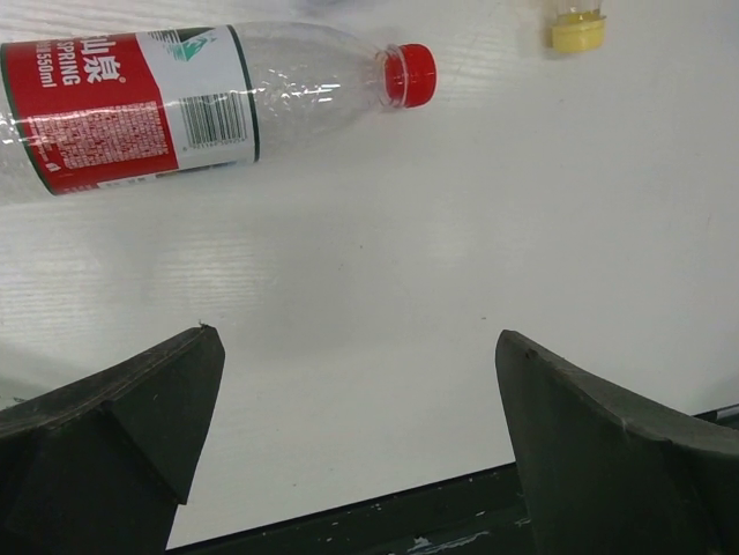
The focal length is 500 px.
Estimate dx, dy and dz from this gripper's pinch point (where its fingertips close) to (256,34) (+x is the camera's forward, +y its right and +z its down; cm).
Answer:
(8.0, -4.8, -12.9)

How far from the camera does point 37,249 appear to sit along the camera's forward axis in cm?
25.9

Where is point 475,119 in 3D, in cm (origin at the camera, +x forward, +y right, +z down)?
(33.0, 7.0, -10.4)

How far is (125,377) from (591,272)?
38.6cm

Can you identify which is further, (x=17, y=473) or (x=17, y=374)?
(x=17, y=374)

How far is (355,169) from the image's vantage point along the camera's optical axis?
310mm

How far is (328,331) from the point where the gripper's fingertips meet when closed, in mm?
190

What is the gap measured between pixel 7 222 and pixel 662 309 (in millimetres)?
499

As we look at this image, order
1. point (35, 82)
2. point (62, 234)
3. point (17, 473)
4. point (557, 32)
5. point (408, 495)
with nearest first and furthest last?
point (17, 473) → point (35, 82) → point (62, 234) → point (557, 32) → point (408, 495)

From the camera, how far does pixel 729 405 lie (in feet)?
1.801

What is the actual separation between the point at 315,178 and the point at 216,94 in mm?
98

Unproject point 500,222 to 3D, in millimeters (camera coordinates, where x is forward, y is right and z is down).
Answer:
(362, 95, -40)

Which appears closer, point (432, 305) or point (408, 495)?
point (432, 305)

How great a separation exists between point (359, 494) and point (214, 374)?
0.286m

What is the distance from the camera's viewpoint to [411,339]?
0.364 meters

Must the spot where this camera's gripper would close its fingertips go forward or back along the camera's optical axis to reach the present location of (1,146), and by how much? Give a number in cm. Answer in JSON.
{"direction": "forward", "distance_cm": 4.3}

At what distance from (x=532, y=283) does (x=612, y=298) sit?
0.298 feet

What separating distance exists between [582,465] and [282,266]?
0.807 feet

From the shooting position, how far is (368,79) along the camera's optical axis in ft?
0.858

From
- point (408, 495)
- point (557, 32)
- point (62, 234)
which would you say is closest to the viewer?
point (62, 234)

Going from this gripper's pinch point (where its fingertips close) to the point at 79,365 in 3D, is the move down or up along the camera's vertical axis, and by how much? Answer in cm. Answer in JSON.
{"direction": "down", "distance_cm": 3.2}

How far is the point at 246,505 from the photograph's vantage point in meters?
0.354

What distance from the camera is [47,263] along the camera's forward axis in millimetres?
263

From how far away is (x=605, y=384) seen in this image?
99 mm

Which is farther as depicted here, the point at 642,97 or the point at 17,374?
the point at 642,97

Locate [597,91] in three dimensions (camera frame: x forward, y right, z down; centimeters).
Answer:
(35.8, 16.4, -13.3)

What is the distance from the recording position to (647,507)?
6.6cm
